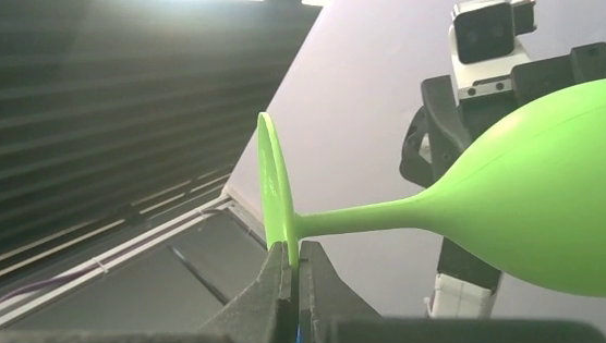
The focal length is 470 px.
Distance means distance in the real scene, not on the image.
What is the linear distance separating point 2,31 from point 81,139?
77.5 centimetres

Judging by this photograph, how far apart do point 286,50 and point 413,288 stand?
2840 mm

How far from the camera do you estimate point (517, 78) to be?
1.114ft

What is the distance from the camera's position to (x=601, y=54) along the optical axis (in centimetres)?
31.3

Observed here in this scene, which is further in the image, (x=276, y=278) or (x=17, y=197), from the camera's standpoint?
(x=17, y=197)

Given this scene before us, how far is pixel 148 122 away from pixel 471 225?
282.5 centimetres

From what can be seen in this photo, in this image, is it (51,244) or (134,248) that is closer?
(134,248)

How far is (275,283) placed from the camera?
0.10 meters

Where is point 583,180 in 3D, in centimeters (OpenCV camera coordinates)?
(8.2, 0.3, 13.6)

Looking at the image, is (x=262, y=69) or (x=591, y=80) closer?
(x=591, y=80)

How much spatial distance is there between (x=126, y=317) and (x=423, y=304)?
2236mm

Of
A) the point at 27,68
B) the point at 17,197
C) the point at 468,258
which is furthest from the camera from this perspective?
the point at 17,197

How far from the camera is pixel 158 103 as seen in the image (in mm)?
2751

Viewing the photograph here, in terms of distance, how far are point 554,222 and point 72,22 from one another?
7.231 feet

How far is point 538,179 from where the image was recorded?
5.57 inches

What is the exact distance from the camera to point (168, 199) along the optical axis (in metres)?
3.47

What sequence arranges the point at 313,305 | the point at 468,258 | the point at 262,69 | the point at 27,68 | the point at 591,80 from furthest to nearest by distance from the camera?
1. the point at 262,69
2. the point at 27,68
3. the point at 468,258
4. the point at 591,80
5. the point at 313,305

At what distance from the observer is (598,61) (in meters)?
0.31

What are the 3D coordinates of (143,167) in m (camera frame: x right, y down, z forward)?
(-1.025, -0.026, 3.041)

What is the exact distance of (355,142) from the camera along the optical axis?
32.61 inches

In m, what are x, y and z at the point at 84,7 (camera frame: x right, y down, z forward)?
(-0.904, -0.680, 1.971)

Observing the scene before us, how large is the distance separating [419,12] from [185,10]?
195.2cm

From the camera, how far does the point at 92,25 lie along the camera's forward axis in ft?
6.77
